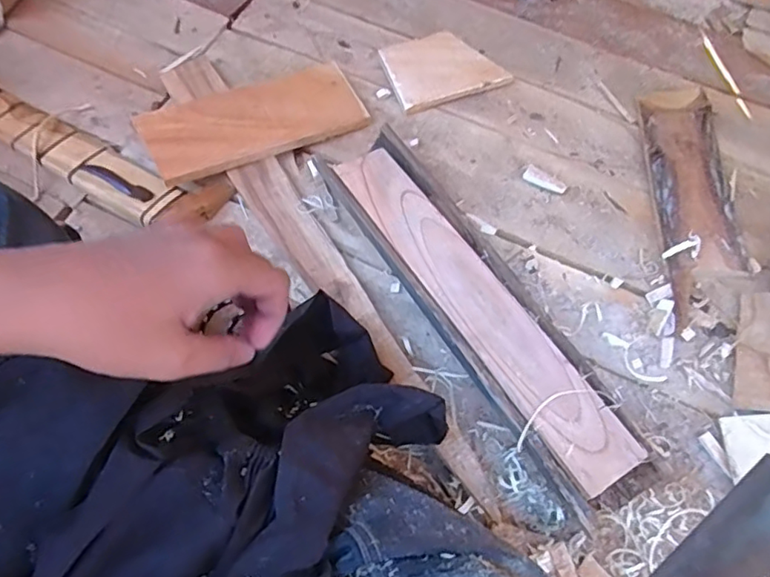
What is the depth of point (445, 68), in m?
0.699
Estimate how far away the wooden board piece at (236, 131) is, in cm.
65.1
